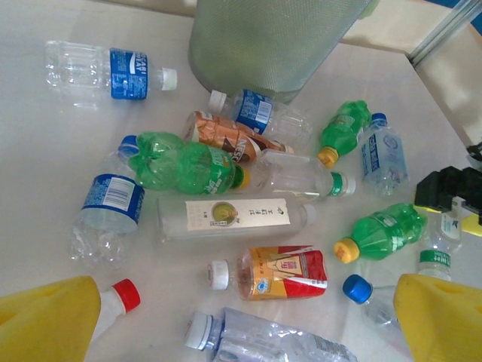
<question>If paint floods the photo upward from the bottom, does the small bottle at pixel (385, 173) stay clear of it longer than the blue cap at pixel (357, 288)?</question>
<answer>Yes.</answer>
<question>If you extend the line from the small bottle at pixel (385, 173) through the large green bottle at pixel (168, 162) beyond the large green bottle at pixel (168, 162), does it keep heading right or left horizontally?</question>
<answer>Left.</answer>
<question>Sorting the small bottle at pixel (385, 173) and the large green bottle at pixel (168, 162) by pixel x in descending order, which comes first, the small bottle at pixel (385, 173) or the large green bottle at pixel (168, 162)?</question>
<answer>The small bottle.</answer>
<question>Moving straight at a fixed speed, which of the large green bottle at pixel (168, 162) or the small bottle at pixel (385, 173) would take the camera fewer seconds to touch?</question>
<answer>The large green bottle.</answer>
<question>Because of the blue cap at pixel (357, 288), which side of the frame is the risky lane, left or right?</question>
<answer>Right.</answer>
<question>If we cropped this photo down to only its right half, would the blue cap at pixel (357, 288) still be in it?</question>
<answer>Yes.</answer>
